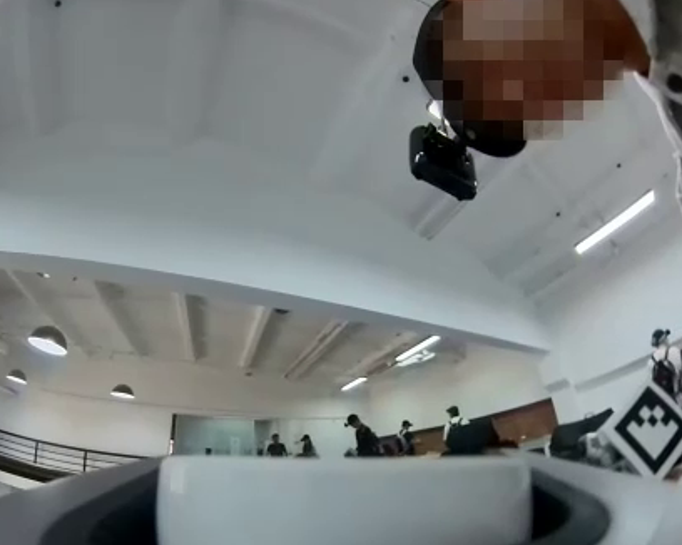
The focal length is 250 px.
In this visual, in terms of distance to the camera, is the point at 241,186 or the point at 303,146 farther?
the point at 303,146

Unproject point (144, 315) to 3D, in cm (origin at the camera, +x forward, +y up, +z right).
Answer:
(430.0, -68.9, -399.1)

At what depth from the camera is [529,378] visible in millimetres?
3930

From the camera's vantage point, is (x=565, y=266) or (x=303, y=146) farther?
(x=565, y=266)

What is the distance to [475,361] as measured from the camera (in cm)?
503.8

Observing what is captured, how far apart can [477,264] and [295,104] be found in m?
3.17

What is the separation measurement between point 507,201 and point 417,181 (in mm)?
1250

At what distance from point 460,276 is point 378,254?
1.34 metres

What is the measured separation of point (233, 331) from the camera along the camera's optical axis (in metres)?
5.20

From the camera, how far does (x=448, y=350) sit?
5284 mm

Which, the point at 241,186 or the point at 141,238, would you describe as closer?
the point at 141,238

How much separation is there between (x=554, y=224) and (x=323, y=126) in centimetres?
340.6

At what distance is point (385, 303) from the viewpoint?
2.20 metres

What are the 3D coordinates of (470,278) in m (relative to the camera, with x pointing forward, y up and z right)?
(3.284, -0.029, 1.771)

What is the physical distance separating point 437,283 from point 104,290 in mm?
5125

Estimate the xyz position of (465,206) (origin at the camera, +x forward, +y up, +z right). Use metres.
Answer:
(3.064, 0.877, 1.552)

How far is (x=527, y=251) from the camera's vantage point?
3.59 metres

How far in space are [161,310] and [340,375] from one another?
491.3cm

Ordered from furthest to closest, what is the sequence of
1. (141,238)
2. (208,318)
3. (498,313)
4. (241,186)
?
(208,318), (498,313), (241,186), (141,238)

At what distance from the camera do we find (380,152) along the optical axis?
2643 mm

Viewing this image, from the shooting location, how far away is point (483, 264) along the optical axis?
375.2 centimetres

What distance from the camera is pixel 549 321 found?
3.87m

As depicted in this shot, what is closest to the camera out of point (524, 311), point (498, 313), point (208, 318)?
point (498, 313)
